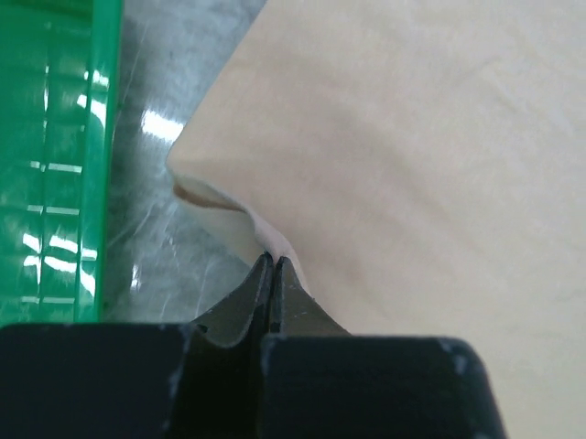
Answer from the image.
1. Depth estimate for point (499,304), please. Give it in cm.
33.3 cm
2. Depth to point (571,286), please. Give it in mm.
357 mm
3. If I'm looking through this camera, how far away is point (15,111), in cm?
20.8 cm
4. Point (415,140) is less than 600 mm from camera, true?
Yep
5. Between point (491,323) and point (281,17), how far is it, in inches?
12.5 in
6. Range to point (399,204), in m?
0.289 m
